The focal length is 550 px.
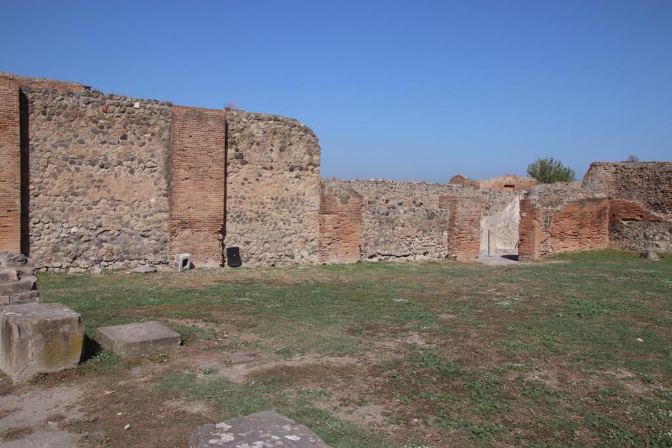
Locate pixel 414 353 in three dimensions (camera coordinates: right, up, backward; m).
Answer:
(0.78, -1.29, -5.54)

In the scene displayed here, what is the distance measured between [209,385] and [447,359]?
7.42 ft

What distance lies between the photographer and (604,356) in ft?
18.2

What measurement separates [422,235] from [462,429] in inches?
436

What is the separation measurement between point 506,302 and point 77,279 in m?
7.29

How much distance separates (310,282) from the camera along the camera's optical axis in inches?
407

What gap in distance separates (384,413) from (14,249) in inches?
324

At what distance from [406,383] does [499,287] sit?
19.7 feet

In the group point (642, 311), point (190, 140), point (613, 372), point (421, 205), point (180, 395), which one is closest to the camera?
point (180, 395)

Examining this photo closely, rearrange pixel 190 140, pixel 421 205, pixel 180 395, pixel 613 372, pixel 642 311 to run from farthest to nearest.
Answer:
pixel 421 205, pixel 190 140, pixel 642 311, pixel 613 372, pixel 180 395

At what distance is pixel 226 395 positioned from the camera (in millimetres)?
4254

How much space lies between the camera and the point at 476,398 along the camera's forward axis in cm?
434

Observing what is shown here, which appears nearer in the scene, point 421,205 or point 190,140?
point 190,140

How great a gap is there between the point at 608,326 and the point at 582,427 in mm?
3458

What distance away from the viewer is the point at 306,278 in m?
10.9

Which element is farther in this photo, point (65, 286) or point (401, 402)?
point (65, 286)

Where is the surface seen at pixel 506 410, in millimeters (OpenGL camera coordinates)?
(1267, -1387, -4129)

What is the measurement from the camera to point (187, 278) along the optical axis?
10.3 meters

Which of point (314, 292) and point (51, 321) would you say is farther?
point (314, 292)

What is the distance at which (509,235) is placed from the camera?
69.8ft

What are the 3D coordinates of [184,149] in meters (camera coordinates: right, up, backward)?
(-3.09, 1.52, -11.35)

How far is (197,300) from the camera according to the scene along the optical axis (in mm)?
8078

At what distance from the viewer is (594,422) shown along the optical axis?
13.0 ft
